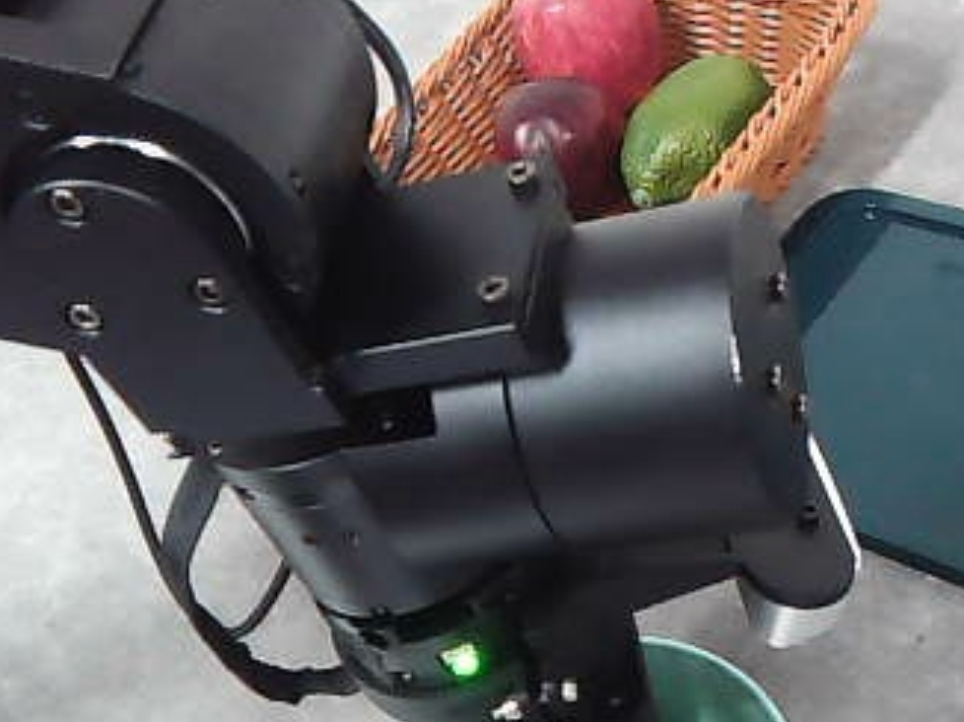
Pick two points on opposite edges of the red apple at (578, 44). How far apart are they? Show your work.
Actual span: about 6.4 cm
Edges: (527, 70), (654, 7)
Span in pixels = sqrt((654 - 527)^2 + (70 - 7)^2) = 142 px
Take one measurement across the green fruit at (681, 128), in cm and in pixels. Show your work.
Actual span: about 7.3 cm
Edges: (627, 193), (740, 60)
Span in pixels = sqrt((740 - 627)^2 + (193 - 60)^2) = 175 px
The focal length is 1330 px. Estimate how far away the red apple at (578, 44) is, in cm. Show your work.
Distance = focal length * actual span / span in pixels = 1330 * 6.4 / 142 = 59.9 cm
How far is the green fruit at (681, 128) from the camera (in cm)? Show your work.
Distance = focal length * actual span / span in pixels = 1330 * 7.3 / 175 = 55.5 cm
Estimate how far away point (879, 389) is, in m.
0.512
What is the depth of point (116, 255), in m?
0.205
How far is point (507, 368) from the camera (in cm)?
22.8
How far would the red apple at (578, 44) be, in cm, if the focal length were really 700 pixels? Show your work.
Distance = focal length * actual span / span in pixels = 700 * 6.4 / 142 = 31.5 cm
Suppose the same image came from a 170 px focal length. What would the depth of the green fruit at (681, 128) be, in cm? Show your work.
Distance = focal length * actual span / span in pixels = 170 * 7.3 / 175 = 7.1 cm
